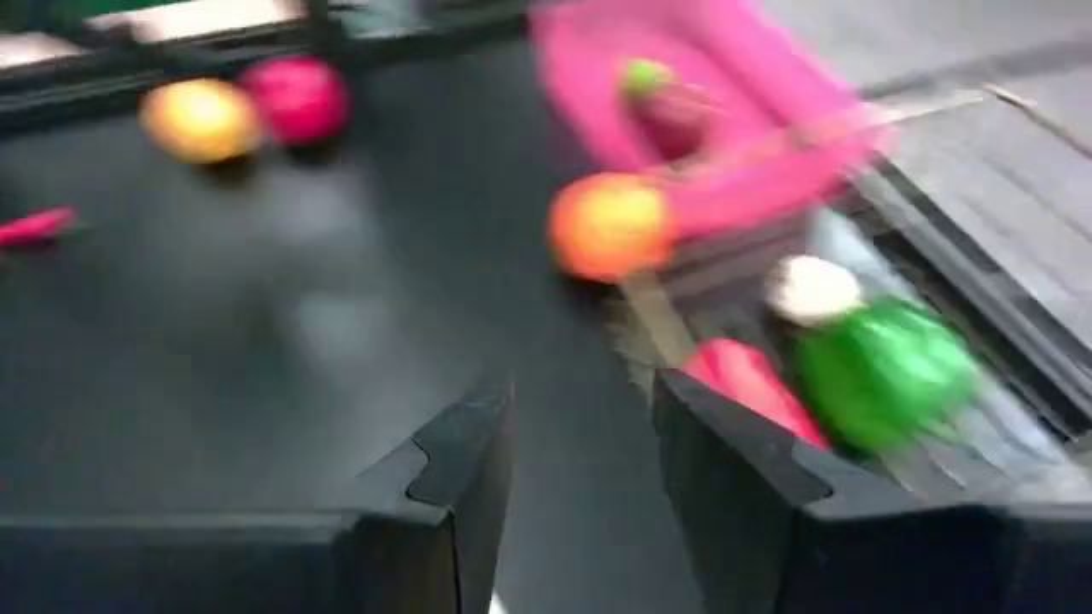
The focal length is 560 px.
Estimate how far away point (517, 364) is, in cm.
36.3
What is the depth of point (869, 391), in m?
0.292
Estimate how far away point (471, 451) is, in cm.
7.1
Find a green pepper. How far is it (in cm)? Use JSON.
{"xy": [884, 360], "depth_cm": 28.8}
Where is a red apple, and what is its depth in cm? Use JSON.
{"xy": [297, 87], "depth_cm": 44.8}
